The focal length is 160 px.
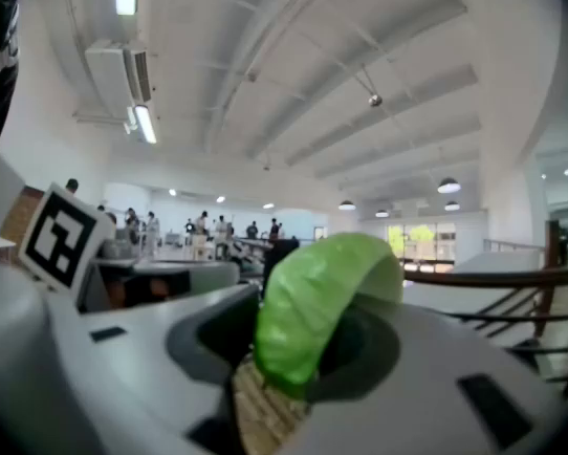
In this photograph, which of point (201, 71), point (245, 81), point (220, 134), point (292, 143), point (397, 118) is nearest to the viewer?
point (201, 71)

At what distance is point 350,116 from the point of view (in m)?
2.87

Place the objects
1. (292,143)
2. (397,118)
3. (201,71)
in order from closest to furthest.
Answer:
1. (201,71)
2. (397,118)
3. (292,143)

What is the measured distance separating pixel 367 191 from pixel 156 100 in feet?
23.91

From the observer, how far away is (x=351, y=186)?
5.90 metres

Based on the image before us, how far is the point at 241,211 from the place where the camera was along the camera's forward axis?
5.14m

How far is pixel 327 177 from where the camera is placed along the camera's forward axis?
18.220ft

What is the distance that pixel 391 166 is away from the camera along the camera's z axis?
432.7 cm

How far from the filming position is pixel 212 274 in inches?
5.35

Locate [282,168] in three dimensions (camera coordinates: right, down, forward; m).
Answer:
(-0.050, -2.022, 5.141)

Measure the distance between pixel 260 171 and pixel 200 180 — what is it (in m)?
1.86

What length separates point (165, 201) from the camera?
4.61 meters

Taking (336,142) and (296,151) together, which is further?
(296,151)

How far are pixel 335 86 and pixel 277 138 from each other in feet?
7.05

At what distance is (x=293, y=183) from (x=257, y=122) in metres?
2.63

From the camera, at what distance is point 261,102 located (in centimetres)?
246.0

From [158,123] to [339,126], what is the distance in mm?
4271

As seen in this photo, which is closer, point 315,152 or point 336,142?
point 336,142

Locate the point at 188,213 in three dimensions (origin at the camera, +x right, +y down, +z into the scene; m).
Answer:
(-3.333, -0.435, 4.967)

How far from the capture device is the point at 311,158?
4782mm

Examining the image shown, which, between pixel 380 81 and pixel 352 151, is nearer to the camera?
pixel 380 81

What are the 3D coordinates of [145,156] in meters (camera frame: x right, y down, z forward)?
(-3.799, -1.825, 3.181)

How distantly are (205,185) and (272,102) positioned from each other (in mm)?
2900
